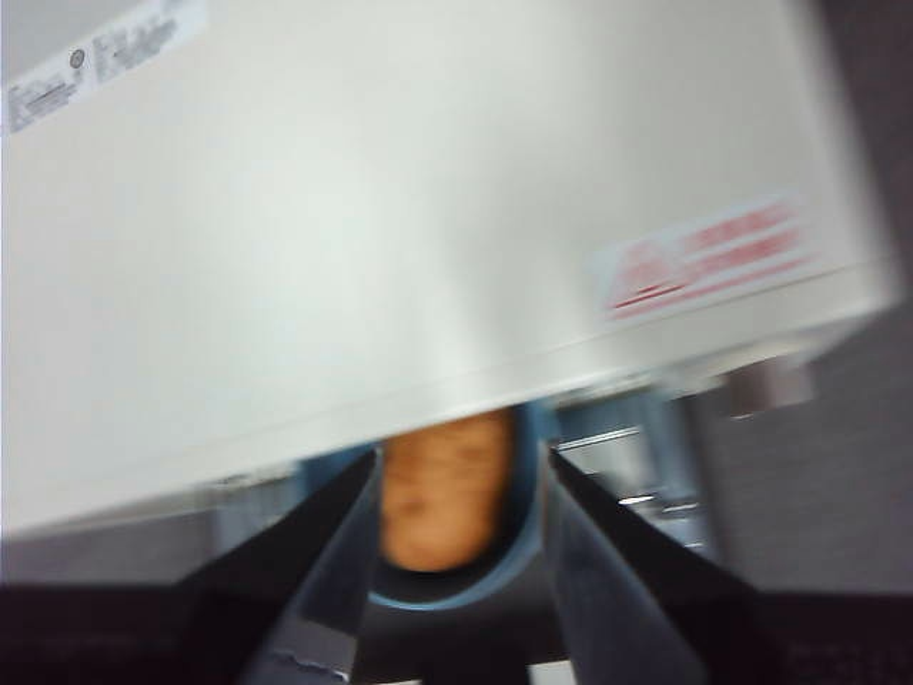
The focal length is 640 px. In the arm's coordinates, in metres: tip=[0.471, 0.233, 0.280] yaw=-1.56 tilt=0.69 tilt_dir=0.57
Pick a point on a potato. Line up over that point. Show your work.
Potato: pixel (444, 493)
Going straight down, the gripper lands at: (648, 471)
Offset right in the picture ≈ -0.065 m
Offset up in the picture ≈ -0.010 m
Picture right, in the arm's axes = (cos(yaw), sin(yaw)) = (cos(-1.56), sin(-1.56)) = (0.011, -1.000)
Picture up, in the arm's axes = (-sin(yaw), cos(yaw)) = (1.000, 0.011)
Move = offset right × picture right + offset up × picture up = -0.065 × (0.011, -1.000) + (-0.010) × (1.000, 0.011) = (-0.011, 0.065) m
Goal = tip + move = (0.471, 0.233) + (-0.011, 0.065) = (0.460, 0.298) m
Length of the move = √((-0.011)² + 0.065²) = 0.066 m
Lined up before moving (within 0.02 m)? 0.066 ≥ 0.02, so no
